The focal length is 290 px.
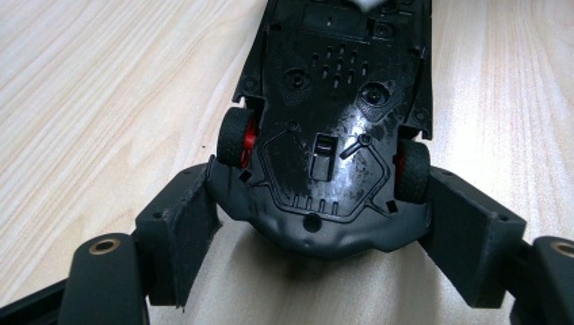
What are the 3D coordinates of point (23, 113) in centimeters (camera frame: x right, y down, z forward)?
(-15.2, -2.9, 16.9)

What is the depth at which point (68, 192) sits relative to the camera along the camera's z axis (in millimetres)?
137

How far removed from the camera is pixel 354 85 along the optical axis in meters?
0.087

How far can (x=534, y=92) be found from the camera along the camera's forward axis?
0.125m

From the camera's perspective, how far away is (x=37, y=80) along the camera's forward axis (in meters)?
0.182

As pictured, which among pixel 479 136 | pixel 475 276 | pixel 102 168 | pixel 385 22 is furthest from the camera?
pixel 102 168

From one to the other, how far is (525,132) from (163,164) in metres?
0.156

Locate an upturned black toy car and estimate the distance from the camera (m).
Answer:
(332, 127), 0.082 m

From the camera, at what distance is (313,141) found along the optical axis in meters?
0.081

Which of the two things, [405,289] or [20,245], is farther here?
[20,245]

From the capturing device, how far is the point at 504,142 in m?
0.117

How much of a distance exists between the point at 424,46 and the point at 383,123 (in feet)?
0.106

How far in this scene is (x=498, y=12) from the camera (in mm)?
150

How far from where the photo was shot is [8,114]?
0.559 feet

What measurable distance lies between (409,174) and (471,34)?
0.111 metres

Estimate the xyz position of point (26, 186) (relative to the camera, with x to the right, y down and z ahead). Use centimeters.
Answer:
(-12.8, 1.1, 14.3)

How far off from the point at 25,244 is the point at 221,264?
9.2 centimetres

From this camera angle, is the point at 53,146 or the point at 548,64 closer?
the point at 548,64
